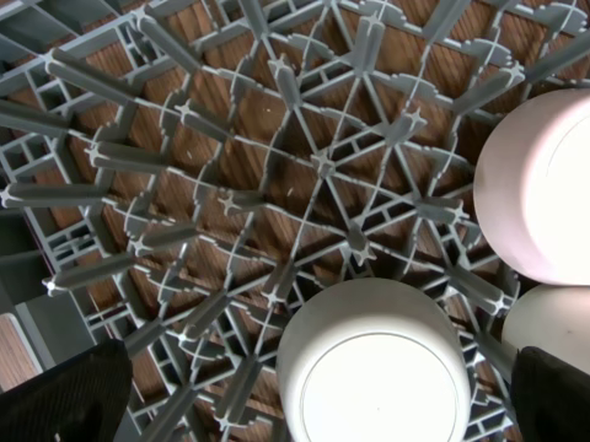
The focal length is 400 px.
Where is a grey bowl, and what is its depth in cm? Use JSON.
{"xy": [373, 367], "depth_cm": 20.3}
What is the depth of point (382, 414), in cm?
20.4
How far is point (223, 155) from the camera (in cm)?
29.0
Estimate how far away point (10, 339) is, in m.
0.23
